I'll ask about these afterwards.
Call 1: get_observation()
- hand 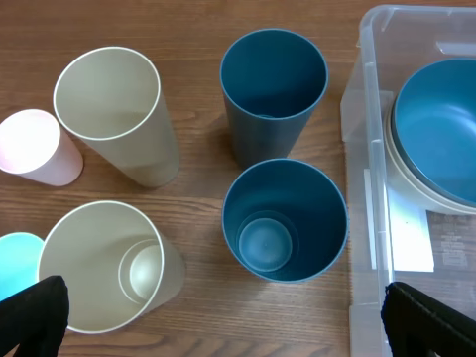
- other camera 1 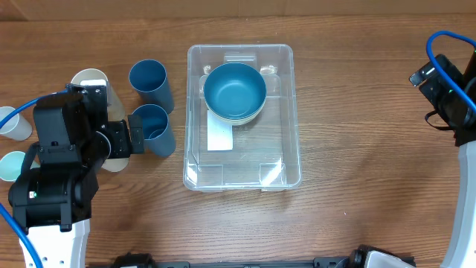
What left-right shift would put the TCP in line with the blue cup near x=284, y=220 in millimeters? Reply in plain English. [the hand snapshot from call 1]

Maybe 65 millimeters to the right.

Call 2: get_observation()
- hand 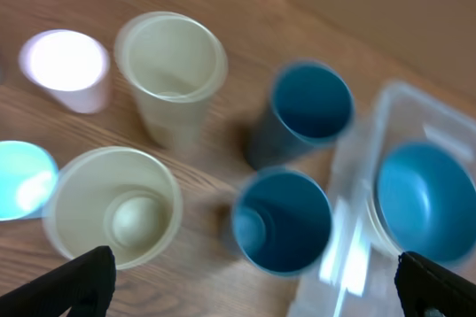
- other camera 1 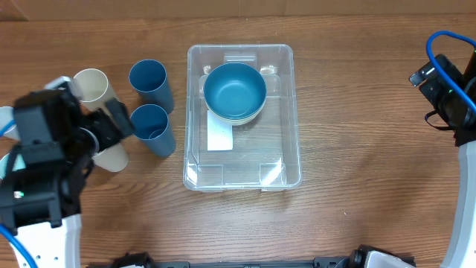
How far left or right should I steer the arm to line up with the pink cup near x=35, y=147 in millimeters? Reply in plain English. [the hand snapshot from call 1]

Just about 222 millimeters to the left.

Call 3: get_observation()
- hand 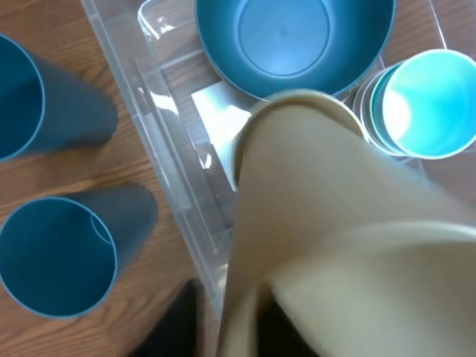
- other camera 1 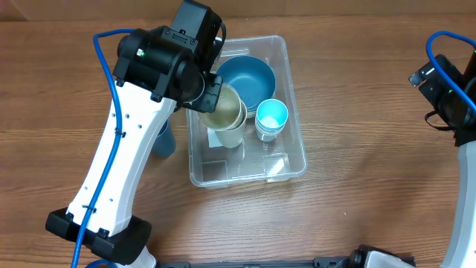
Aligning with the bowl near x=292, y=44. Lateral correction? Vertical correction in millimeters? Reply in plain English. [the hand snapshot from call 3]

Approximately 67 millimeters to the right and 50 millimeters up.

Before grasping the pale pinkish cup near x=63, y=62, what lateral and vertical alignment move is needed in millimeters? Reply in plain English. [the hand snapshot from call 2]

Just 226 millimeters to the left and 29 millimeters up.

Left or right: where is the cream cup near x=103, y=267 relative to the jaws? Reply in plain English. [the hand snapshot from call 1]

The answer is left.

